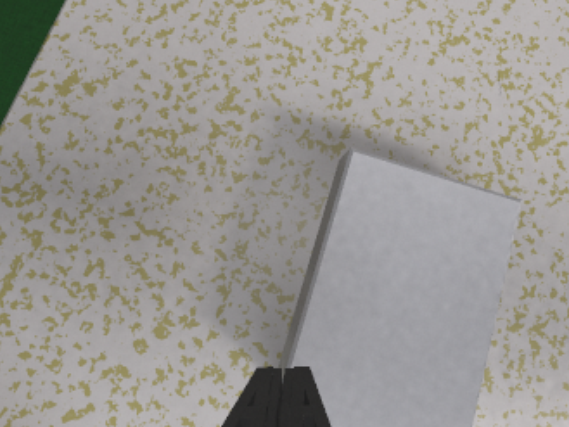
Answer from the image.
Prompt: what is distance of the block at (x=402, y=308) to the camera
(a) 84 millimeters
(b) 161 millimeters
Response: (b)

Prompt: Could you work out the distance between pixel (x=258, y=83) and pixel (x=438, y=45)?
(a) 82 millimeters
(b) 194 millimeters
(c) 126 millimeters
(d) 53 millimeters
Response: (a)

Prompt: Is the camera more than 80 millimeters away from pixel (x=258, y=83)?
(a) Yes
(b) No
Response: (a)

Prompt: What's the distance from my viewpoint to pixel (x=372, y=111)?
(a) 421 millimeters
(b) 1801 millimeters
(c) 203 millimeters
(d) 871 millimeters
Response: (c)

